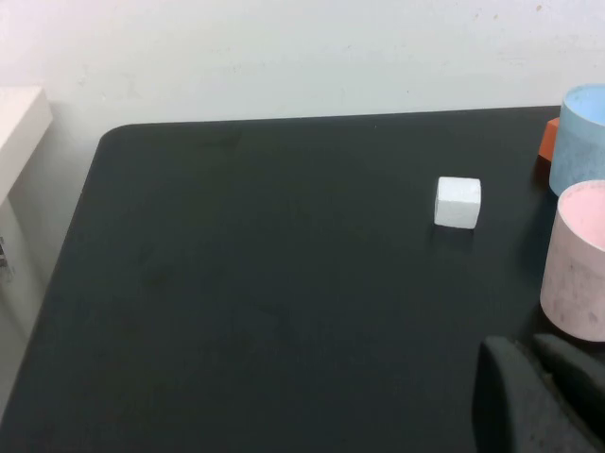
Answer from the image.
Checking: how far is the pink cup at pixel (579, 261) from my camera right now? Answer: about 0.347 meters
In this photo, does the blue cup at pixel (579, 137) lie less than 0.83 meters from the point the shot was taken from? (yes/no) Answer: yes
